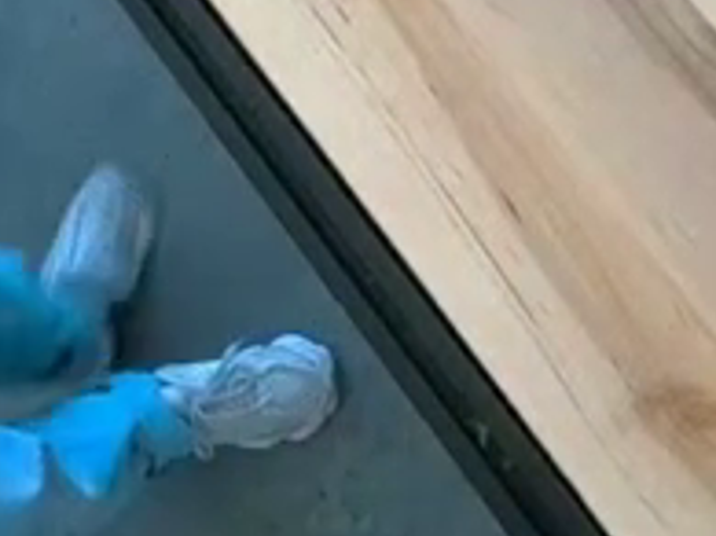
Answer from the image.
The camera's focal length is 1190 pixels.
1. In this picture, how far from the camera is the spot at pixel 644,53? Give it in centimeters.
I'd say 31 centimeters.
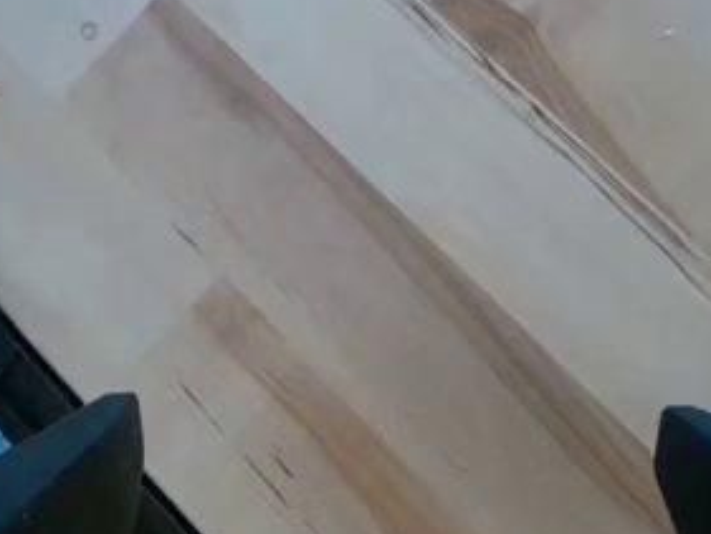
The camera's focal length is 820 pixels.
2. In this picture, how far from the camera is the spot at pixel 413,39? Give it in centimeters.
I'd say 22 centimeters.
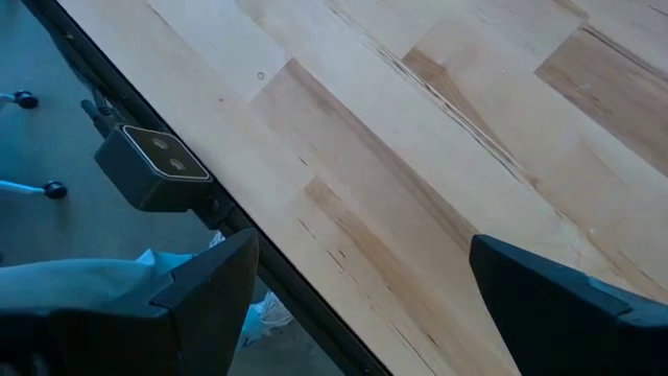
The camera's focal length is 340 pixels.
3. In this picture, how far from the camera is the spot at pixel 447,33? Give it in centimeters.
I'd say 21 centimeters.
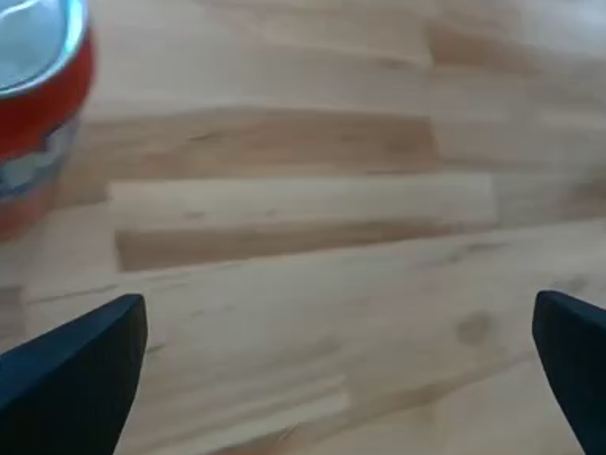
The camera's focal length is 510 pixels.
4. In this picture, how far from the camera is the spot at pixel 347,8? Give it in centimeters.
I'd say 36 centimeters.
